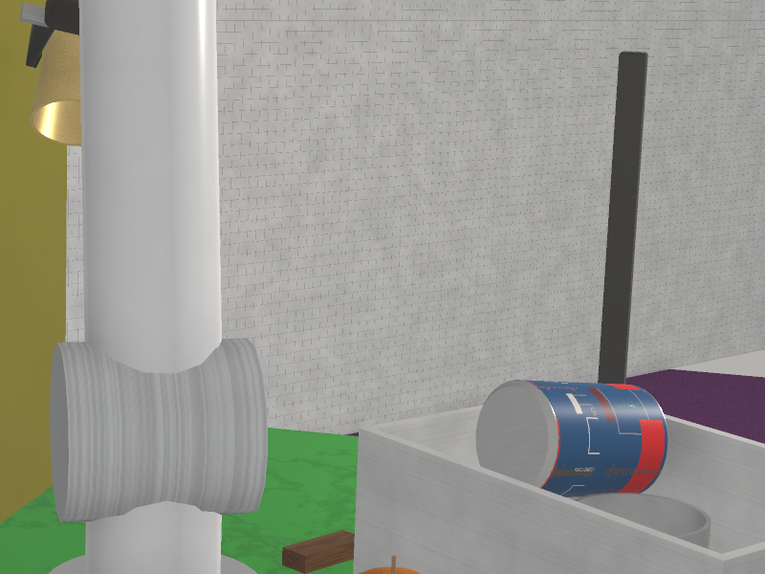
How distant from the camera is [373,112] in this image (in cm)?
473.8

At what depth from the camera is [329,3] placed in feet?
15.007

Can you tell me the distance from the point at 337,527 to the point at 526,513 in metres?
0.315

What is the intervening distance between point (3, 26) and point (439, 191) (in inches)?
139.10

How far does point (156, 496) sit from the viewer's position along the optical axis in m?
1.051

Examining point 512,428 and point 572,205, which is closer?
point 512,428

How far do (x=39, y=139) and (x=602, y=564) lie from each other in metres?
0.736

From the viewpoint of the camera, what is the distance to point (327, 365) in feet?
15.680

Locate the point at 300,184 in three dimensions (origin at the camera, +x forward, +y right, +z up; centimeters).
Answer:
(461.1, -20.9, 26.3)

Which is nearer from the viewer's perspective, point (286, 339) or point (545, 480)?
point (545, 480)

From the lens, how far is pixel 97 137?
1.062 meters

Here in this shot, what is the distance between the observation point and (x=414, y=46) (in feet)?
15.738

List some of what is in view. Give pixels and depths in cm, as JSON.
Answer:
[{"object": "can", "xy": [574, 436], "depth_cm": 111.4}]

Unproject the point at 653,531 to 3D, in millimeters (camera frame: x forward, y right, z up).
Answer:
(975, 147, -132)

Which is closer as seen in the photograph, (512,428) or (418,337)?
(512,428)

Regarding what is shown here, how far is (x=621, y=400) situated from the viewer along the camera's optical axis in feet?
3.798

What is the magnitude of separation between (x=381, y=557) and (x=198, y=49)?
342 millimetres

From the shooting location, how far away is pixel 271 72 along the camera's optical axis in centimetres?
448.5
